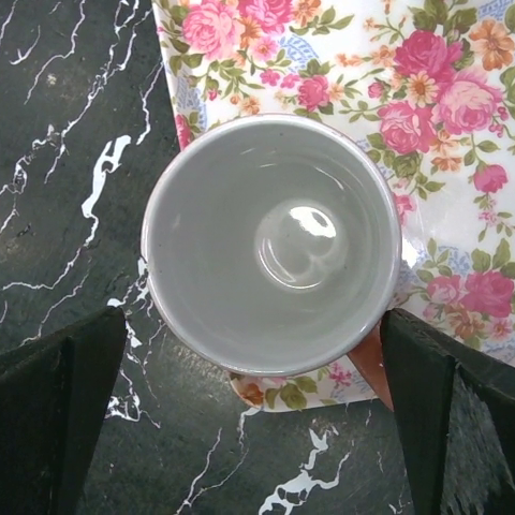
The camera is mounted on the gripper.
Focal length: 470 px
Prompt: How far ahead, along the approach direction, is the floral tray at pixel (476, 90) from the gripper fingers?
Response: 12.9 cm

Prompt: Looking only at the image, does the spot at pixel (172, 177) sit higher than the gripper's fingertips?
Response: Yes

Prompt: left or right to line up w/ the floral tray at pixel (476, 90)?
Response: Right

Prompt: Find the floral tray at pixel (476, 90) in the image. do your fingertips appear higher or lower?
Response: Lower

